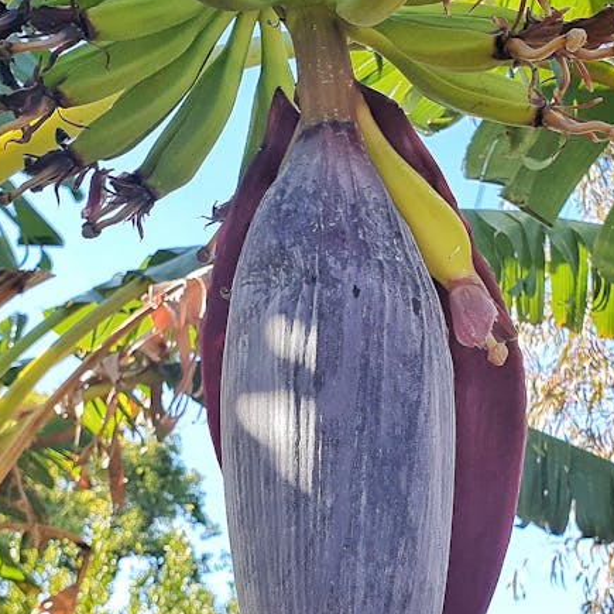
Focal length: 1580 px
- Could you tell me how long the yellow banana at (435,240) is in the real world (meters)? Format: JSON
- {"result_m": 0.107}
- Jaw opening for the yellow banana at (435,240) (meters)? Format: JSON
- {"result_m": 0.018}
